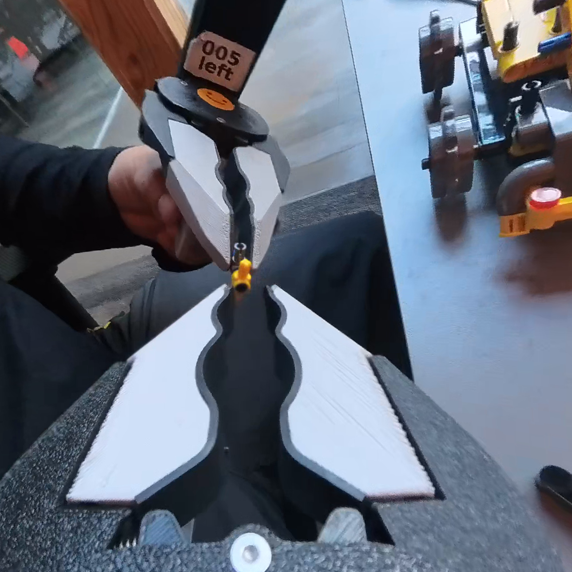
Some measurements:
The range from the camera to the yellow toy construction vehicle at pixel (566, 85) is 14.2 cm.
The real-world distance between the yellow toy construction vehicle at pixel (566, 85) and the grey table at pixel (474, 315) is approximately 8.4 cm.
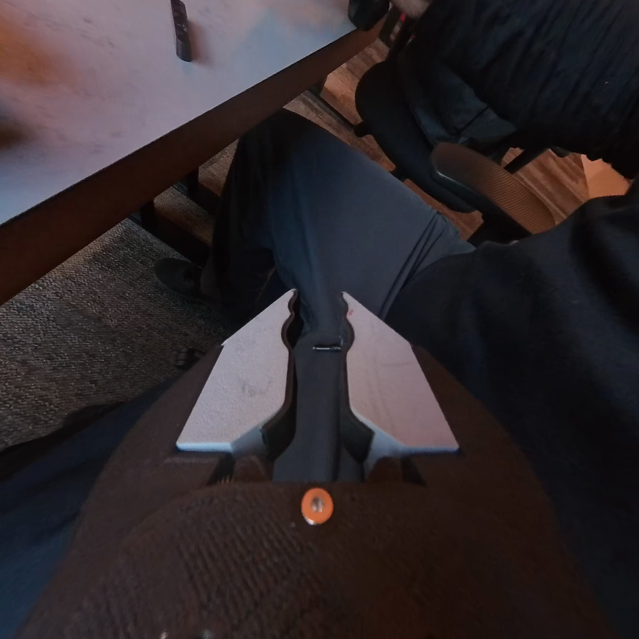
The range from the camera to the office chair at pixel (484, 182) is 35.0 cm.
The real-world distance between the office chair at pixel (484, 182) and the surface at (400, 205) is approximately 12.2 cm.
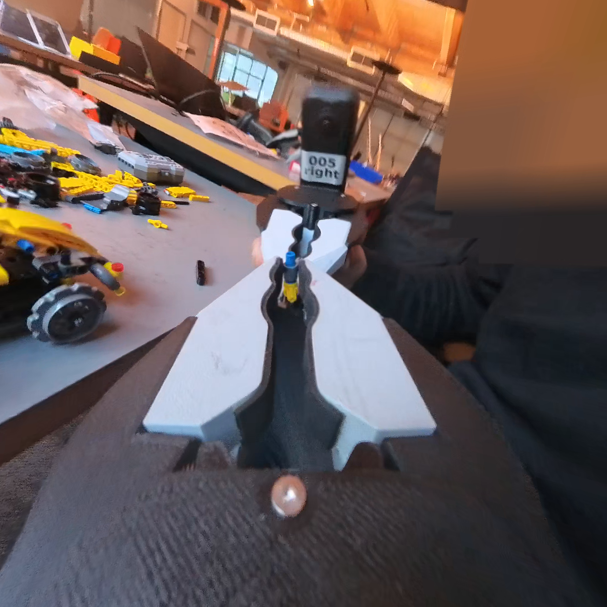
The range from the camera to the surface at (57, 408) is 15.9 cm.
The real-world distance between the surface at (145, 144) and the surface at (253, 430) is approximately 89.8 cm.
